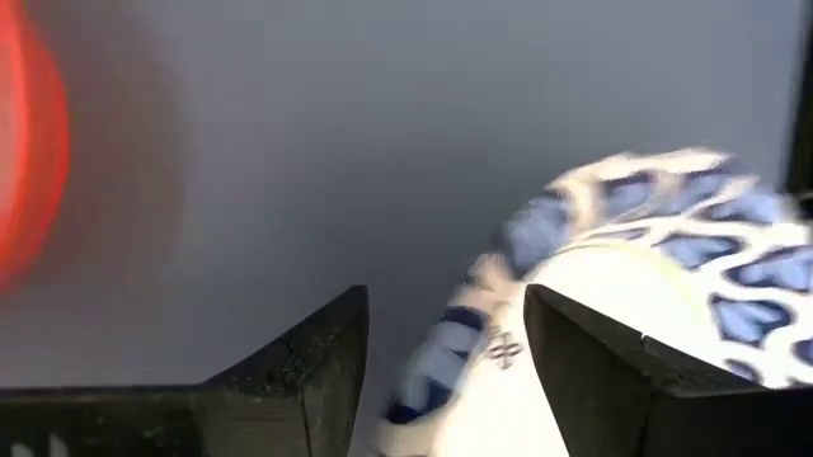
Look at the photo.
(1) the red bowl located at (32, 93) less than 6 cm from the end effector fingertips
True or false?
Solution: False
